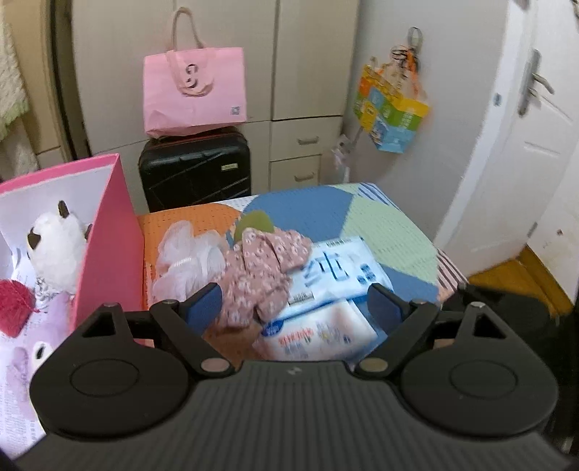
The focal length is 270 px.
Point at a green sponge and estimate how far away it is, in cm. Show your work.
Position in the image: (258, 220)
Edge pixels: (235, 229), (270, 219)
Size in the image = sqrt((270 - 235)^2 + (229 - 219)^2) = 36 px
Real size: about 3.6 cm
Depth = focal length * real size / size in the image = 270 * 3.6 / 36 = 27.0 cm
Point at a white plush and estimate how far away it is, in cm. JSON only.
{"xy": [63, 237], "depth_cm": 17.6}
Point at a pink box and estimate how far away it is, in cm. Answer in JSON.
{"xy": [91, 185], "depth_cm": 20.0}
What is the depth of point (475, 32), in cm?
44.3
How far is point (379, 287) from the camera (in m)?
0.127
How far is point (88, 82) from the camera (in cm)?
58.6
